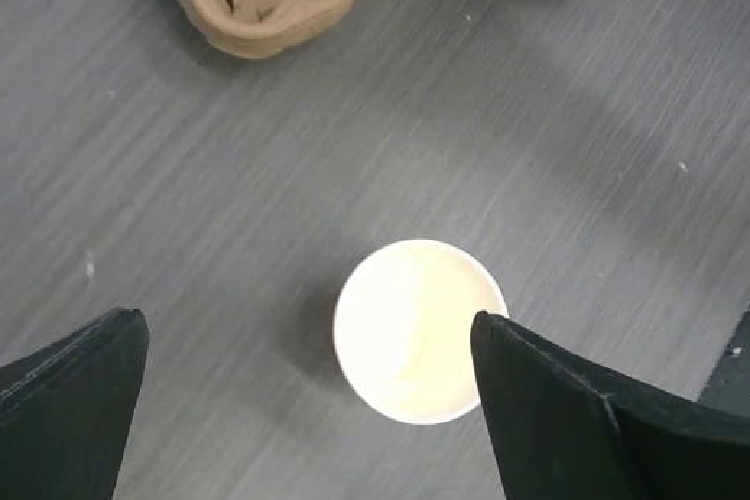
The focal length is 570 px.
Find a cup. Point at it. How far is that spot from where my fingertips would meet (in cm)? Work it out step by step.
Where the fingertips would meet: at (307, 324), depth ≈ 14.9 cm
Cup: at (411, 301), depth ≈ 35.6 cm
Forward = object depth − fingertip depth = 35.6 − 14.9 = 20.7 cm
Right of the fingertips ≈ 6.0 cm
Down from the fingertips ≈ 1.1 cm
Total distance = √(forward² + right² + down²) = √(20.7² + 6.0² + 1.1²) = 21.6 cm
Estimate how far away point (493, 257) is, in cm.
38.2
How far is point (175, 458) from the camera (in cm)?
33.1
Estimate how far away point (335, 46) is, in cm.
38.5
